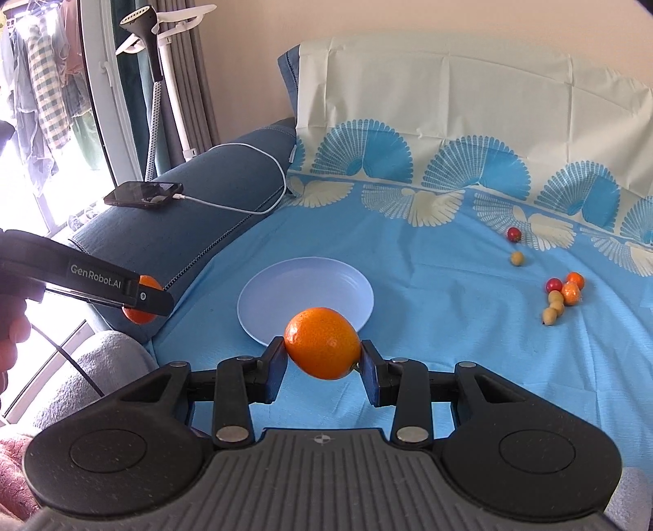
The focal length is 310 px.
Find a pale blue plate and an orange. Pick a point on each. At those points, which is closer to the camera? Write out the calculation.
Pale blue plate: at (286, 288), depth ~ 48.6 cm
Orange: at (323, 343), depth ~ 12.3 cm
Comparison: 12.3 < 48.6
Closer: orange
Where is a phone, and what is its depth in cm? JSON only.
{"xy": [134, 194], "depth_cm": 46.1}
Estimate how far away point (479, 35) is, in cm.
49.1
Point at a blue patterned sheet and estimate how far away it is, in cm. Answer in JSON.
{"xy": [434, 255], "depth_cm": 53.5}
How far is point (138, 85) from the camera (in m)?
0.785
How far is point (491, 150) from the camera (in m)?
0.606
